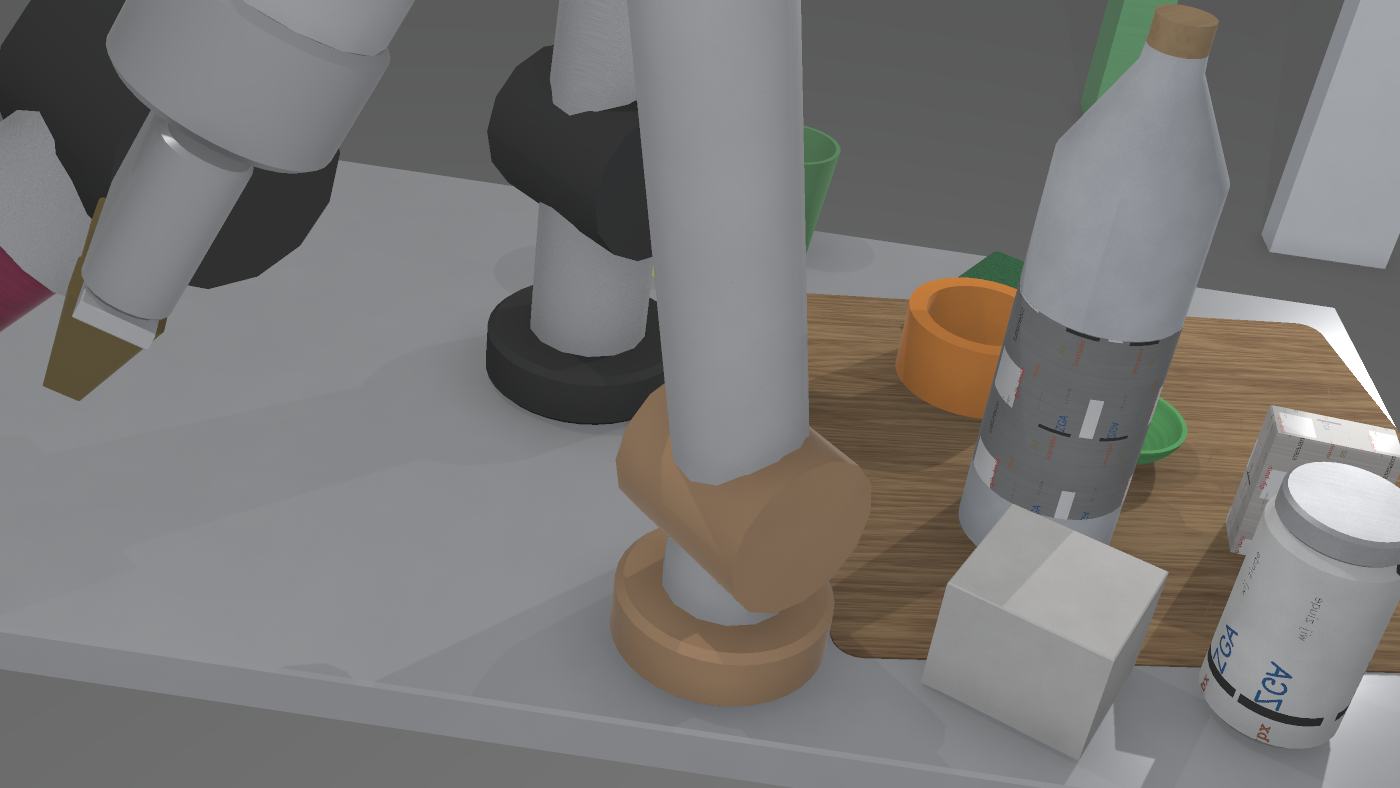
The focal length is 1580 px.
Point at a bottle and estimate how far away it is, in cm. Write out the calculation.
Position in the image: (1104, 291)
Endpoints: (1025, 260), (1189, 304)
Size in the image = sqrt((1189 - 1025)^2 + (304 - 260)^2) = 170 px
Actual size ≈ 8.5 cm
Depth = focal length * actual size / size in the image = 1580 * 8.5 / 170 = 79.0 cm
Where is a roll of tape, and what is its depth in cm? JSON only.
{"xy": [947, 356], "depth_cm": 99.8}
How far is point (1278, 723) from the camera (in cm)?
77.7
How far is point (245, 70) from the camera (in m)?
0.430
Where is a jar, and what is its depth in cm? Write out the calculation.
Position in the image: (1307, 606)
Endpoints: (1257, 741), (1365, 470)
Size in the image = sqrt((1365 - 1257)^2 + (741 - 470)^2) = 292 px
Actual size ≈ 14.4 cm
Depth = focal length * actual size / size in the image = 1580 * 14.4 / 292 = 77.9 cm
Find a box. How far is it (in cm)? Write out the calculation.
Position in the image: (1042, 629)
Endpoints: (994, 718), (1085, 535)
Size in the image = sqrt((1085 - 994)^2 + (718 - 535)^2) = 204 px
Actual size ≈ 10.5 cm
Depth = focal length * actual size / size in the image = 1580 * 10.5 / 204 = 81.3 cm
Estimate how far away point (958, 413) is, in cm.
101.3
